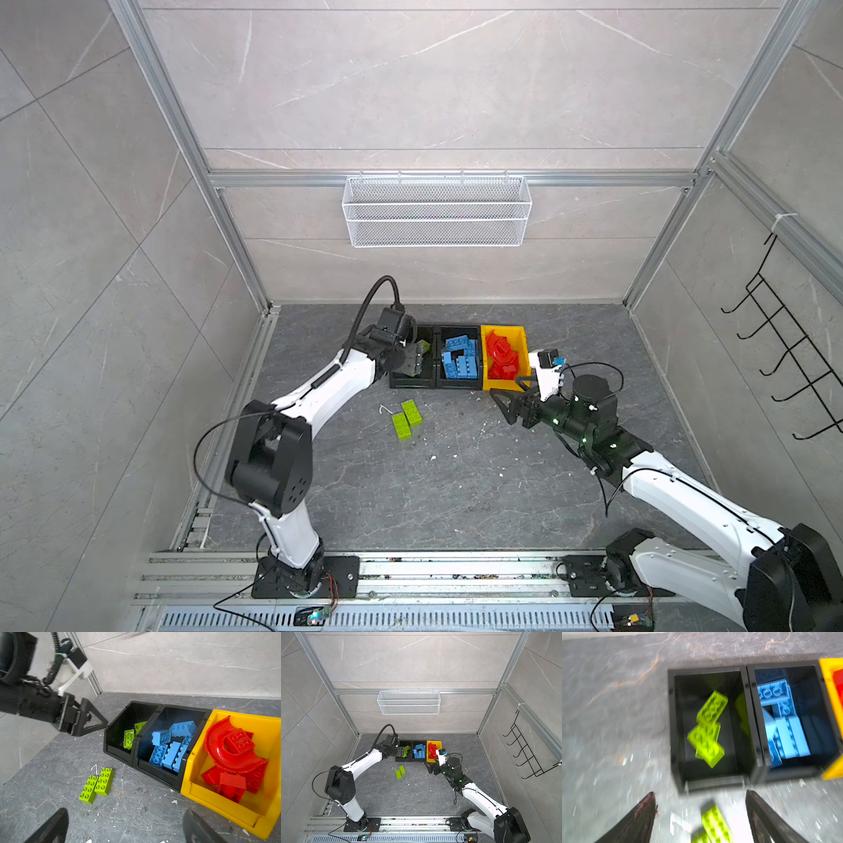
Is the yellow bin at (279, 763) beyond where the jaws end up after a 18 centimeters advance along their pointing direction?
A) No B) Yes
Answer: A
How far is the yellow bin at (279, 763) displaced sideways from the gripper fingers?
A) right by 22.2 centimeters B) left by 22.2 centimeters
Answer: A
